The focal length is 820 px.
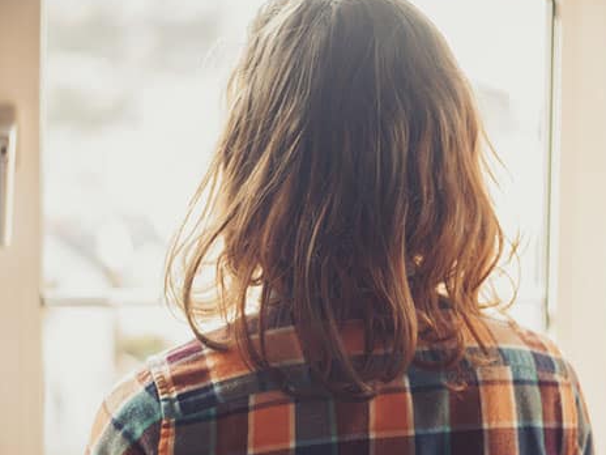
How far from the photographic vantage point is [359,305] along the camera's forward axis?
711 millimetres

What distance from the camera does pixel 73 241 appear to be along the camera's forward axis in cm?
118

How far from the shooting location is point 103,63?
118cm

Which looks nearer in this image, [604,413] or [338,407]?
[338,407]

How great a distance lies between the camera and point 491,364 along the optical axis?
29.3 inches

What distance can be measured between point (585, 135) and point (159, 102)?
630 mm

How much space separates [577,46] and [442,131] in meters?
0.60

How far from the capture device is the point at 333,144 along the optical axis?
0.70 metres

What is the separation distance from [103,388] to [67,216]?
26cm

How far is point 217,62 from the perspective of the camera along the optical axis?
47.1 inches

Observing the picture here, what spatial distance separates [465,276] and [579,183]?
1.77ft

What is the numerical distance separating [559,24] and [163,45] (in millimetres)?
583

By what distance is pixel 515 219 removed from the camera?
121 centimetres

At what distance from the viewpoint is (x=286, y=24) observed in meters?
0.73

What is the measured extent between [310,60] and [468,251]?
23 centimetres

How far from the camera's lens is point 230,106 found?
762 millimetres

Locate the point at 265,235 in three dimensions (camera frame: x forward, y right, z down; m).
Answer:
(0.70, -0.03, 0.01)

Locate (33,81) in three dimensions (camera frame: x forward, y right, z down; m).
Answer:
(1.14, -0.37, -0.20)

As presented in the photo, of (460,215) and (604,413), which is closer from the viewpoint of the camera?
(460,215)

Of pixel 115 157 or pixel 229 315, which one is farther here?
pixel 115 157

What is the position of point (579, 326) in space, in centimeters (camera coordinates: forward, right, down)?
(123, 42, 15)
